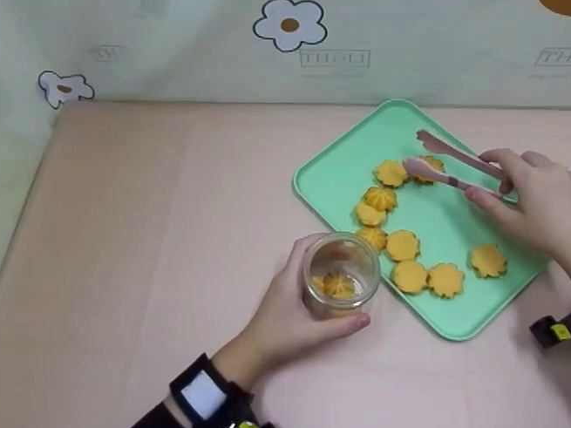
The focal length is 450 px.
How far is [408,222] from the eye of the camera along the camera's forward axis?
1.933 ft

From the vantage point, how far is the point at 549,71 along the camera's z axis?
579 millimetres

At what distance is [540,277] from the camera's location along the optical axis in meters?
0.542

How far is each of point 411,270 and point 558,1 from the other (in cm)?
32.6

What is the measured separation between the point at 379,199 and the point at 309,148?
13.1 centimetres

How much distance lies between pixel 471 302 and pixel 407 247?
0.315ft

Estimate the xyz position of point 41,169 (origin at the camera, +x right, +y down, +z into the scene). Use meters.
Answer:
(-0.363, -0.065, 0.678)

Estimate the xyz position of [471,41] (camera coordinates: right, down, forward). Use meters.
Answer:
(0.225, -0.209, 0.553)

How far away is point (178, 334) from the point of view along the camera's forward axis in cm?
55.8

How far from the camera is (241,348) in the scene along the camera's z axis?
48.7 centimetres

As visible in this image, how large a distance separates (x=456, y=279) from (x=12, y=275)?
22.40 inches

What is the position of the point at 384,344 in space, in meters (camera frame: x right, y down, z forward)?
(0.116, 0.152, 0.528)

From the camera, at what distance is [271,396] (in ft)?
1.690

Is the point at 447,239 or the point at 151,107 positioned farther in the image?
the point at 151,107

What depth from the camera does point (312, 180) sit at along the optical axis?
62.9 centimetres

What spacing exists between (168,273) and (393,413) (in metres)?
0.319

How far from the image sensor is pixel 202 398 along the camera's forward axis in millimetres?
454

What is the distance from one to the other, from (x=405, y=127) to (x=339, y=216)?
169 millimetres

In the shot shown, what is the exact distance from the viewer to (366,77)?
0.628 m
